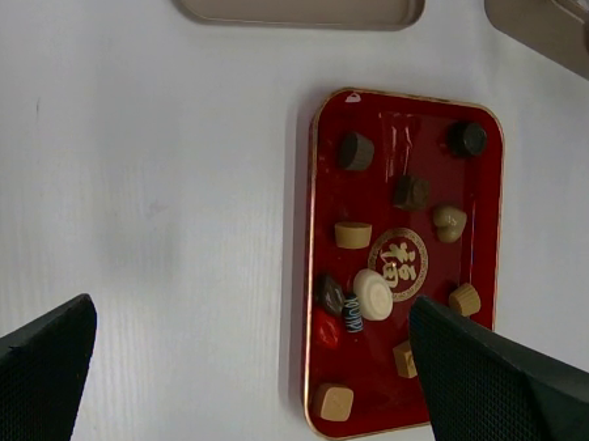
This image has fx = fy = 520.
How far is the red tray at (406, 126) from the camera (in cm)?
37.2
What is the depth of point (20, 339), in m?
0.11
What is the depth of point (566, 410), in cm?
7.5
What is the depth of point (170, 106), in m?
0.31
